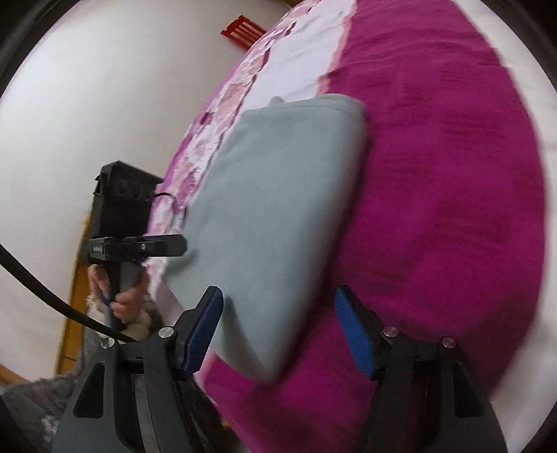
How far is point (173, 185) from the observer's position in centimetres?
49.2

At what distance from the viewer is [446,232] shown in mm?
71

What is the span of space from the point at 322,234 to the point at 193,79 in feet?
6.45

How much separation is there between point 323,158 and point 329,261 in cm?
5.8

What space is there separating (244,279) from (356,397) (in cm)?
9.4

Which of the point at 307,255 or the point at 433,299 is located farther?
the point at 307,255

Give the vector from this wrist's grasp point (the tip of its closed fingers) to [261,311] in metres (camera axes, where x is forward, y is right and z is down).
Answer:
(-0.015, -0.010, 0.007)

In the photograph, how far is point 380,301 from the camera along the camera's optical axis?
84 millimetres

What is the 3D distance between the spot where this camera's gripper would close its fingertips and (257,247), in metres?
0.03

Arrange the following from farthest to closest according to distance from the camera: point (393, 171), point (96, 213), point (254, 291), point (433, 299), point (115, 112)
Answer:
point (115, 112), point (96, 213), point (254, 291), point (393, 171), point (433, 299)

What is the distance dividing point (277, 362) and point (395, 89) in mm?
197

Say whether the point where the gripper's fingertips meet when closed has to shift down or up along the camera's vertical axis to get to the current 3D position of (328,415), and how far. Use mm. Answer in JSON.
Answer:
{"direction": "down", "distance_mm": 53}

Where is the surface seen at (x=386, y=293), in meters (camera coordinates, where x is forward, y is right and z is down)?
(0.083, 0.048, 0.026)

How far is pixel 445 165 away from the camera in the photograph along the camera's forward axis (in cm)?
7.7

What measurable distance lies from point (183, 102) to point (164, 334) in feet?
6.11

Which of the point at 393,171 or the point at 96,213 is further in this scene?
the point at 96,213

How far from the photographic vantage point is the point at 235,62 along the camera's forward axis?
60.44 inches

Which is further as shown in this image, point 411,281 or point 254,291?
point 254,291

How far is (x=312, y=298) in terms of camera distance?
10.9 centimetres

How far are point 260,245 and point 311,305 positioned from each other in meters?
0.05

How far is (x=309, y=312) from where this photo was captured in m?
0.11

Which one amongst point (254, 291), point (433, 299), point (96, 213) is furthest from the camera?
point (96, 213)

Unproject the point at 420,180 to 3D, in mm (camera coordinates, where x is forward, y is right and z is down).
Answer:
(86, 70, -26)

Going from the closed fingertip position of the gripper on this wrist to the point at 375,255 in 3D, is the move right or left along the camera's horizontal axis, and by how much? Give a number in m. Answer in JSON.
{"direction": "right", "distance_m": 0.045}

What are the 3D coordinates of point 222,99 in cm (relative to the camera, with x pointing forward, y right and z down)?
(47.0, -14.6, -35.6)

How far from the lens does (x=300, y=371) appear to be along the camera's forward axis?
99mm

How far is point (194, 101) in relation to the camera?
1.44 meters
